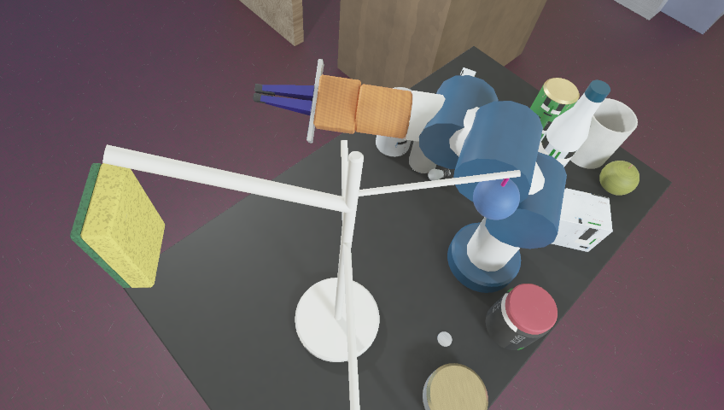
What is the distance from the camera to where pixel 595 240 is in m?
0.74

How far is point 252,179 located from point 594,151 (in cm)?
71.6

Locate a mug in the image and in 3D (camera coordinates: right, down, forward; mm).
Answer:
(604, 137), at (436, -122, 799)

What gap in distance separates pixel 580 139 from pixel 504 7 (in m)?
1.36

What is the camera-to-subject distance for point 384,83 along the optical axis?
6.685 ft

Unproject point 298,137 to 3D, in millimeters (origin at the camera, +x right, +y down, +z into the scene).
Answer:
(-287, -302, 2000)

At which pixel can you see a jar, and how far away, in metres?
(521, 316), 0.602 metres

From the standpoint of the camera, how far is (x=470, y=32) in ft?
5.86

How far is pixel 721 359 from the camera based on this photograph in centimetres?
162.6

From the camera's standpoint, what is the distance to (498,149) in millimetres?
483

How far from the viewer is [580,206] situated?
72.8cm

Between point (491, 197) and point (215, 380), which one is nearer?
point (491, 197)

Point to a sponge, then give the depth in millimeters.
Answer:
(119, 226), 310 millimeters

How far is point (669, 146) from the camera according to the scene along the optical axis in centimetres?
216.2

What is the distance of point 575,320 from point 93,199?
1724 mm

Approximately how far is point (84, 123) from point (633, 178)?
6.816 ft

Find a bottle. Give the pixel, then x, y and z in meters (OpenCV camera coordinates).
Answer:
(573, 125), at (0.334, -0.126, 0.701)

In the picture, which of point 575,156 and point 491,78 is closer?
point 575,156

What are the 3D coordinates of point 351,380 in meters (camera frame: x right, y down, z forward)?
(-0.009, 0.144, 0.364)

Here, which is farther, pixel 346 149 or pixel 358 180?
pixel 346 149

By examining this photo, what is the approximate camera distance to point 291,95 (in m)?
0.60
